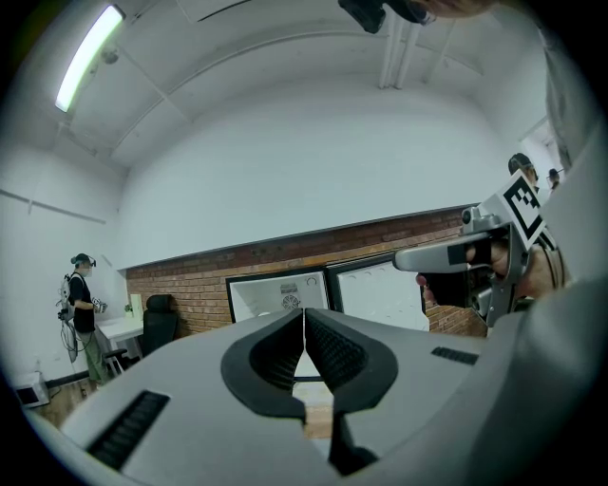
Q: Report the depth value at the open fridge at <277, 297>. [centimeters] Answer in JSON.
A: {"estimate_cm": 69.9}
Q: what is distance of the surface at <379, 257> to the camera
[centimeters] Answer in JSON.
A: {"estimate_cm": 45.6}
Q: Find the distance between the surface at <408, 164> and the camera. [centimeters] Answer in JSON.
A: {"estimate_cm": 76.2}
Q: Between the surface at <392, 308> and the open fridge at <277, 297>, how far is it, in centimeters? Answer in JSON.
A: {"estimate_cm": 52.4}
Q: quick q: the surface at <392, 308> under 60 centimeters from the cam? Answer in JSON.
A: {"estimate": true}
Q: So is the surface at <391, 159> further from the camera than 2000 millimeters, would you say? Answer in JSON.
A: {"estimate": false}
